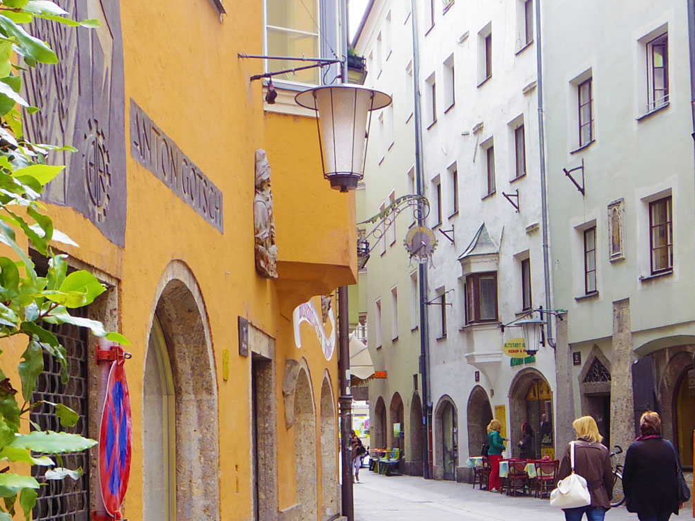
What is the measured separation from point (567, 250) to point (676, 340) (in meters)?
6.00

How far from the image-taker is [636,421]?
2322 centimetres

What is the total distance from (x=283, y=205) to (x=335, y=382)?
8.54 m

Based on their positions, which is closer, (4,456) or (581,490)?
(4,456)

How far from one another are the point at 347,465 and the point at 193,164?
9.88 metres

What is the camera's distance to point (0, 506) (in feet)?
6.18

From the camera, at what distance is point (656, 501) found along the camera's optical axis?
38.3 feet

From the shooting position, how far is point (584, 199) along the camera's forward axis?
26.8 meters

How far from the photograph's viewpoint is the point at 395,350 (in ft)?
147

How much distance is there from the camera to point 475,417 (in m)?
34.9

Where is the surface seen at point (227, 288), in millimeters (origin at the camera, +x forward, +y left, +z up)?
(8503, 804, -193)

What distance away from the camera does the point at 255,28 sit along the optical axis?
1011 centimetres

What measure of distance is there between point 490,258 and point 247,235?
23.4m

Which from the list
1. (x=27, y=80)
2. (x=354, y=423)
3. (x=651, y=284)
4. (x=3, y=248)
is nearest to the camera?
(x=3, y=248)

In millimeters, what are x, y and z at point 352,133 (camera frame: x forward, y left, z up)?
(9612, -46, 976)

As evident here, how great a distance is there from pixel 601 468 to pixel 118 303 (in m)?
7.96

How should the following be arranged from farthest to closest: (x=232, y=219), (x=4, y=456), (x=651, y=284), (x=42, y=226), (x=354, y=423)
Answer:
(x=354, y=423)
(x=651, y=284)
(x=232, y=219)
(x=42, y=226)
(x=4, y=456)

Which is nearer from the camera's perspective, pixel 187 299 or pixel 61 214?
pixel 61 214

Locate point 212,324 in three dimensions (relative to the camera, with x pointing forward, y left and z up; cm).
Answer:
(769, 82, -39)

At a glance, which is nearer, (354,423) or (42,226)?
(42,226)

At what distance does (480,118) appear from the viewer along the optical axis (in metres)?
34.3

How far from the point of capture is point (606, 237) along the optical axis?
25.4 metres

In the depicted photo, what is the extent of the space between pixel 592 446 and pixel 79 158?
8669mm
